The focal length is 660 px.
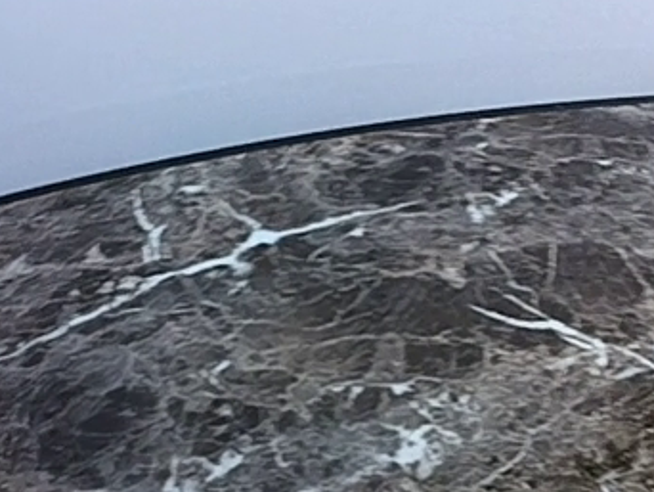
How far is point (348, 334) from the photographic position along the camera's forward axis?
348 millimetres

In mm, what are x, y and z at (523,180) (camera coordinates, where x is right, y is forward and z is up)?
(134, 437, 46)

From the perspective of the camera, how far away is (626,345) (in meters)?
0.341

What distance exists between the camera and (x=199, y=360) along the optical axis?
336mm

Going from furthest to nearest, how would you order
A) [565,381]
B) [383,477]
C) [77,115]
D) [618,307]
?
[77,115]
[618,307]
[565,381]
[383,477]

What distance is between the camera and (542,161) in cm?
45.3

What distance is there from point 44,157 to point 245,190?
0.520 feet

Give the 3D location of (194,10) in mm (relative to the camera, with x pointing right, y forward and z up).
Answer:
(-86, 409, 156)

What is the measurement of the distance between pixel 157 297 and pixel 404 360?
0.144 m

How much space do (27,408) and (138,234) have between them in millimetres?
133

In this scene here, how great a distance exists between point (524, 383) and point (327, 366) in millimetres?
103

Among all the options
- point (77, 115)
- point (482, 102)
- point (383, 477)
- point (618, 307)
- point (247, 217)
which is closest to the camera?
point (383, 477)

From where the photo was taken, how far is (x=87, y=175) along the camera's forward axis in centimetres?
46.7

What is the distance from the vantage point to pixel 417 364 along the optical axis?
334 millimetres

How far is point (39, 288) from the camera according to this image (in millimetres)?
372

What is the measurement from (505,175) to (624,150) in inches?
4.31

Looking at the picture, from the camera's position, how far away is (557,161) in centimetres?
45.3

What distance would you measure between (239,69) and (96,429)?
0.265 meters

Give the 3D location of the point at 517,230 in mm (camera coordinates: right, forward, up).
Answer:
(120, 403, 11)

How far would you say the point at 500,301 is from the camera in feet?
1.193

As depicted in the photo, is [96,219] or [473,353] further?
[96,219]

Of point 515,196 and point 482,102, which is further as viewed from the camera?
point 482,102
